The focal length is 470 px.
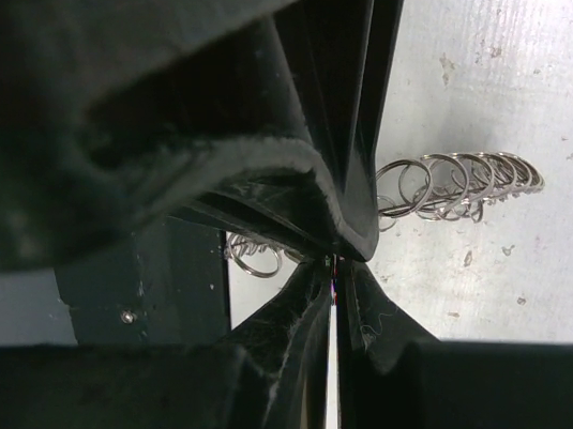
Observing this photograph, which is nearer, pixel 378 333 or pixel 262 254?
pixel 378 333

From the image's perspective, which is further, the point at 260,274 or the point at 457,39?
the point at 260,274

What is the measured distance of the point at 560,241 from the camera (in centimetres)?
25.6

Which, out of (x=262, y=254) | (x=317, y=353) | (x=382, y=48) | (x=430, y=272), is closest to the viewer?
(x=317, y=353)

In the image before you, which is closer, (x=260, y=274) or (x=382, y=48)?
(x=382, y=48)

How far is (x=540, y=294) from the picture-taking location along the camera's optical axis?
27.3 cm

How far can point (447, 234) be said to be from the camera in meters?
0.274

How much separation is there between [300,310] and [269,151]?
0.154 feet

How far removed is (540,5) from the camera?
21.2cm

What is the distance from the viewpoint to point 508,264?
270 mm

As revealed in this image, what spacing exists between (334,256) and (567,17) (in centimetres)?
18.5

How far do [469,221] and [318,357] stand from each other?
8.51 inches

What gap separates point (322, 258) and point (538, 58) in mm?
176

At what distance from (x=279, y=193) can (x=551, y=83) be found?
0.211 meters

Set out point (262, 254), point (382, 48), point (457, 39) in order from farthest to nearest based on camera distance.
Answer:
point (262, 254), point (457, 39), point (382, 48)

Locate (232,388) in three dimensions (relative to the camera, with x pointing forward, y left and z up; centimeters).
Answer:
(3.4, 0.4, -1.2)

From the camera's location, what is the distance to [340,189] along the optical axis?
9.4 centimetres

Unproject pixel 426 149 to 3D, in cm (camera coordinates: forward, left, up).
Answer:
(25.6, -8.0, 3.7)

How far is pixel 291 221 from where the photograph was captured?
3.68 inches

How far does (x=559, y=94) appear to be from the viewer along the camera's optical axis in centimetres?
22.5

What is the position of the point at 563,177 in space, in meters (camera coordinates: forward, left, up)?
(0.241, -0.154, 0.021)

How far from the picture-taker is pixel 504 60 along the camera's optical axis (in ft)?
0.741

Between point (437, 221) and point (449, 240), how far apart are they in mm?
14
